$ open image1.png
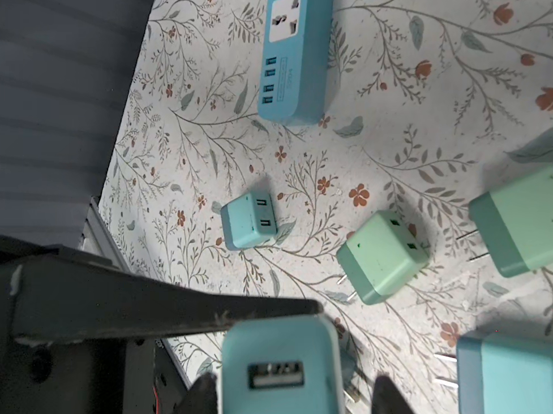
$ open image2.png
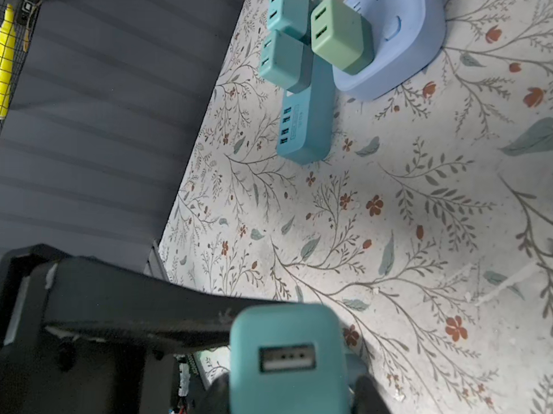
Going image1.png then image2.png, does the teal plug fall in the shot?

no

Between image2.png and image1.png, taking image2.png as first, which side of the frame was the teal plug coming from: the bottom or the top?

the top

